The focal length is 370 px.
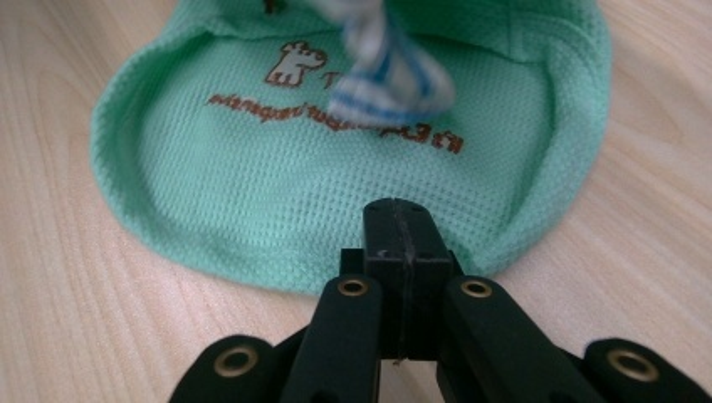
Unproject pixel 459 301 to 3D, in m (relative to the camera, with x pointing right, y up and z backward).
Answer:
(0.019, -0.018, -0.066)

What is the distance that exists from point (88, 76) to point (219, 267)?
0.118 m

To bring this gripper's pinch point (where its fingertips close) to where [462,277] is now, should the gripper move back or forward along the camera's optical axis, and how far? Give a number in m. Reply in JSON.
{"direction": "back", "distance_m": 0.039}

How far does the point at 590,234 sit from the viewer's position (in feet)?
0.364

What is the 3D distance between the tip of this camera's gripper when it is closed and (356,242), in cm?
1.8

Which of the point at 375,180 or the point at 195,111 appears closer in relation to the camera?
the point at 375,180

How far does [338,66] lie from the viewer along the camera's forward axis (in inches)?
5.26

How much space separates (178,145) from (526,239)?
4.50 inches

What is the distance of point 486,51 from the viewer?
5.10 inches

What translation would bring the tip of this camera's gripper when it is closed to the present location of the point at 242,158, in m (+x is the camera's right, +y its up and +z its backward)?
(-0.044, 0.022, -0.001)

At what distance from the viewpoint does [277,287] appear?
0.319 feet

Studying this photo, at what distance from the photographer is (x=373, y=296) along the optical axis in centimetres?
6.7

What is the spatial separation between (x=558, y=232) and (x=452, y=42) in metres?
0.077

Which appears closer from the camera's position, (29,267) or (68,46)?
(29,267)

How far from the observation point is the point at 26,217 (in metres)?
0.134

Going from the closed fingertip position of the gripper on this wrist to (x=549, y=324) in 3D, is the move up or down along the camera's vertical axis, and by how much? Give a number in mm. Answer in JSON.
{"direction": "down", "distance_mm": 27}

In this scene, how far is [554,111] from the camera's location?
11.2 centimetres

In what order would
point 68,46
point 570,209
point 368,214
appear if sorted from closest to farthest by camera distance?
1. point 368,214
2. point 570,209
3. point 68,46

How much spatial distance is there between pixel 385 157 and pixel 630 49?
0.106m

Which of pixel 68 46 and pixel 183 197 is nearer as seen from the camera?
pixel 183 197

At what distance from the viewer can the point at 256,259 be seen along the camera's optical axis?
98 millimetres

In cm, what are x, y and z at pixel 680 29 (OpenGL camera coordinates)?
(12.1, 6.4, -13.5)

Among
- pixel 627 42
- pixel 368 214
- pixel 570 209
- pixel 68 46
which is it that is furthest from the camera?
pixel 68 46

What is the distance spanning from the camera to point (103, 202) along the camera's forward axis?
0.133m

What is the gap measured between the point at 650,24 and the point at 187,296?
19.3 centimetres

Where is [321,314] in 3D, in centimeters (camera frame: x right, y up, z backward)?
(-0.6, -1.9, -6.3)

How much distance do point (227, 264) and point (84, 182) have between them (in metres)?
0.077
